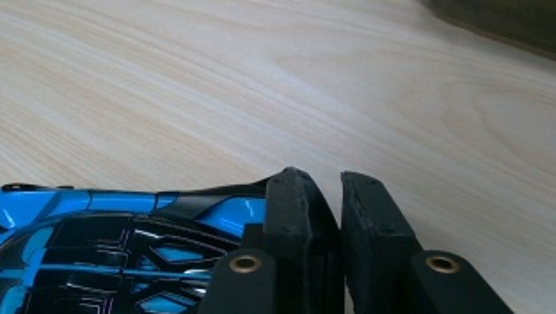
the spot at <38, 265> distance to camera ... 10.2 cm
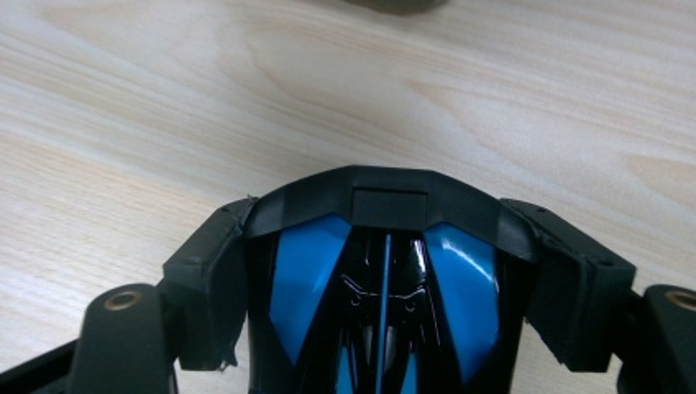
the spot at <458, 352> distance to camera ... 7.2 cm
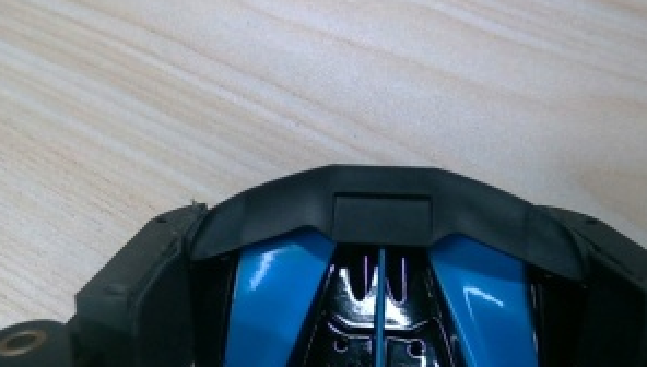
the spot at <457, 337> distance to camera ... 7.2 cm
